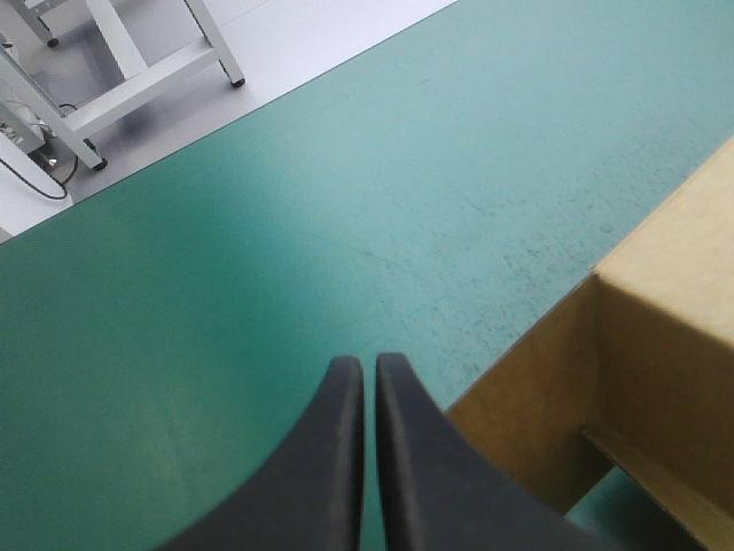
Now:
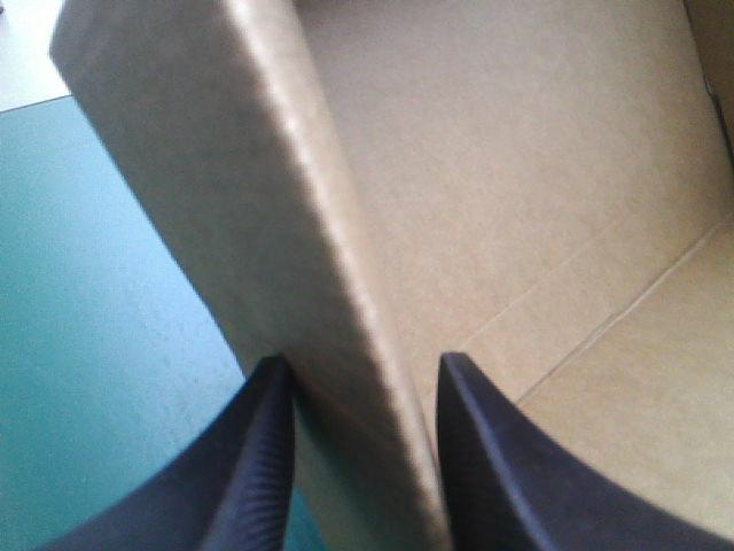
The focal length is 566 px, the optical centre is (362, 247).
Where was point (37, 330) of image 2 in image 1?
[343, 215]
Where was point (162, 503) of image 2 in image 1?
on the gripper
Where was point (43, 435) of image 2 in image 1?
[360, 276]
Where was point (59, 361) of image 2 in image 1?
[361, 231]
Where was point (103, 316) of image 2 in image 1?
[384, 201]
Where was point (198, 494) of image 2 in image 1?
on the gripper
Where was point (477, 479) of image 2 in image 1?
on the gripper
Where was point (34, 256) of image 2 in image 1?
[333, 172]
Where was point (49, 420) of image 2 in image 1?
[363, 267]
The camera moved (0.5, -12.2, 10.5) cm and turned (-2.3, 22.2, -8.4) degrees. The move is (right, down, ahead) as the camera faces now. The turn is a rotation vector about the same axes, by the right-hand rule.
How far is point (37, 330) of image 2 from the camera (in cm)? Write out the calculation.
Same point in image 1: (343, 215)
Lens distortion: small
With the camera's turn undone = (343, 215) rotated by (2.3, -22.2, 8.4) degrees = (116, 168)
Shift in y = 168 − 330 = -162 px
Pixels from centre = 168 − 247 = -79 px
Depth = (focal length × move down − pixels from centre × move ahead) ÷ shift = (566 × (-12.2) − (-79) × 10.5) ÷ (-162) = (-6905.2 − (-829.5)) ÷ (-162) = -6075.7 ÷ (-162) = 37.5 cm
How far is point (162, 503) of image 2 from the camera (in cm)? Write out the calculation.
Same point in image 1: it moves with the camera, so can't triangulate
Depth ≈ 6.8 cm
